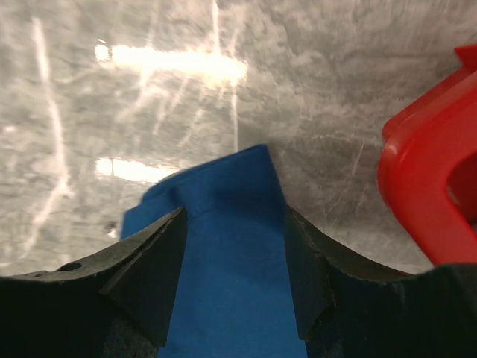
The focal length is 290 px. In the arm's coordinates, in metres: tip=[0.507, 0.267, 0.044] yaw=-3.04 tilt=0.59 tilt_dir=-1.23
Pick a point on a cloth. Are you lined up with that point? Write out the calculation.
Cloth: pixel (232, 312)
Spot straight below the gripper: (240, 200)
Gap right in the image ~ -0.006 m
Gap up in the image ~ -0.083 m
Image right, in the arm's axes = (cos(yaw), sin(yaw)) = (cos(-3.04), sin(-3.04)) = (-0.995, -0.101)
Image up, in the arm's axes = (-sin(yaw), cos(yaw)) = (0.101, -0.995)
Move = gap right * image right + gap up * image up = -0.006 * (-0.995, -0.101) + (-0.083) * (0.101, -0.995) = (-0.002, 0.083) m
Target = tip + move = (0.507, 0.267) + (-0.002, 0.083) = (0.505, 0.350) m
Length of the move = sqrt((-0.002)**2 + 0.083**2) = 0.083 m
Lined up (within 0.02 m)? 0.083 >= 0.02, so no
